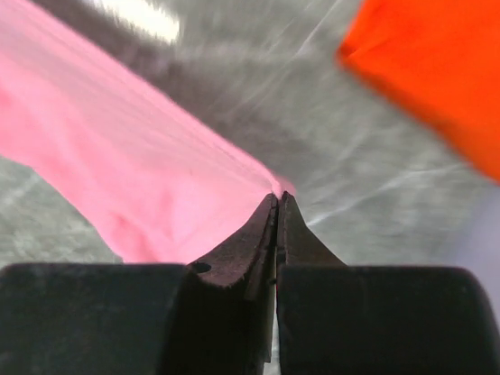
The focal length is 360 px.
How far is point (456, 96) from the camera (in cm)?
34.4
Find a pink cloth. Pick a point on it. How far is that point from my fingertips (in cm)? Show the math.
Where the fingertips would meet: at (279, 203), depth ≈ 14.9 cm
Pink cloth: at (165, 188), depth ≈ 34.1 cm
Ahead = object depth - fingertip depth = 34.1 - 14.9 = 19.2 cm
Right of the fingertips ≈ -11.7 cm
Down from the fingertips ≈ 1.0 cm
Straight-line distance = sqrt(ahead^2 + right^2 + down^2) = sqrt(19.2^2 + (-11.7)^2 + 1.0^2) = 22.5 cm
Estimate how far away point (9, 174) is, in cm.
34.1
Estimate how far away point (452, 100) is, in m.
0.342
